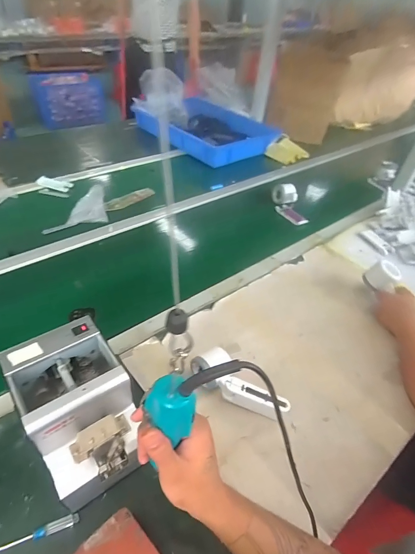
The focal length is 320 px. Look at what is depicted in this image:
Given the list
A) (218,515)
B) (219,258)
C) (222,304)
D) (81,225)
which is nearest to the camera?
(218,515)

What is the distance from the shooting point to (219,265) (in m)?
2.068

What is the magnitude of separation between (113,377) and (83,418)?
0.065 meters

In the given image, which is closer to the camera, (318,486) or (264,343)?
(318,486)

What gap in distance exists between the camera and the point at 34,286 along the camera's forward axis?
3.788 ft

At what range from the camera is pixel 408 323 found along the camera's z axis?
25.03 inches

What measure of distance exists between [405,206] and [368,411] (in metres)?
0.714

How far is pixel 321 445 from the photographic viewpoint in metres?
0.488

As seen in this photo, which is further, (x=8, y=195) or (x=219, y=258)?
(x=219, y=258)

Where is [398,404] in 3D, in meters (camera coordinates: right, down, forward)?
(0.329, 0.223, 0.551)

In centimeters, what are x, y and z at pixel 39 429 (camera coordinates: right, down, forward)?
(-18.3, 16.6, 32.2)

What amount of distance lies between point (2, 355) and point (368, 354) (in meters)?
0.609

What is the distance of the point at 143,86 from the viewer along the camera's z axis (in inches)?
56.60

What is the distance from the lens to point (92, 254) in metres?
1.120

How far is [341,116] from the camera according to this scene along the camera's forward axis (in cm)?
181.1

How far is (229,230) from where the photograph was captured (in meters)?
1.944

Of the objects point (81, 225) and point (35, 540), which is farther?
point (81, 225)

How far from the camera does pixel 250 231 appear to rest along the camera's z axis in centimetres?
185.6

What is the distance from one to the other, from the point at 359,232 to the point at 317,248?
184 millimetres

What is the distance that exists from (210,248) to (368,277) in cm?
139.4

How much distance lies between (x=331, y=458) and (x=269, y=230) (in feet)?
4.633

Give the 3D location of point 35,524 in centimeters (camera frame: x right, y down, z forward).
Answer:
(-21.7, 31.2, 36.4)

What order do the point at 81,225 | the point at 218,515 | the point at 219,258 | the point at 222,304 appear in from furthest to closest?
1. the point at 219,258
2. the point at 81,225
3. the point at 222,304
4. the point at 218,515
